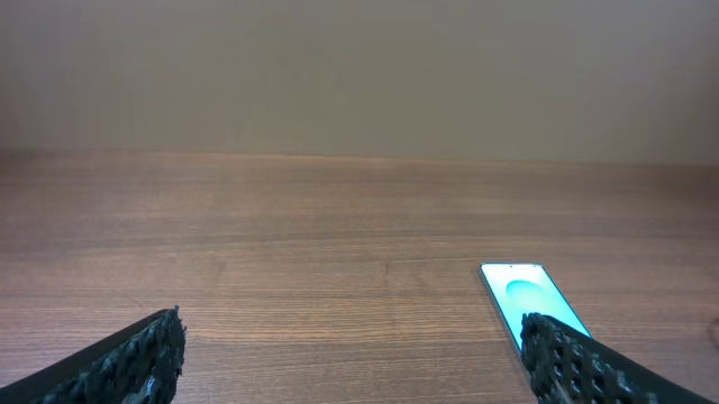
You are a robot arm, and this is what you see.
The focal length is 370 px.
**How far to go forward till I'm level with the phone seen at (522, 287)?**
Approx. 0.214 metres

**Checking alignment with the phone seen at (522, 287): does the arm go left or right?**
Right

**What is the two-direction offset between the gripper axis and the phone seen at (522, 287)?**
Right 0.161 metres, down 0.160 metres

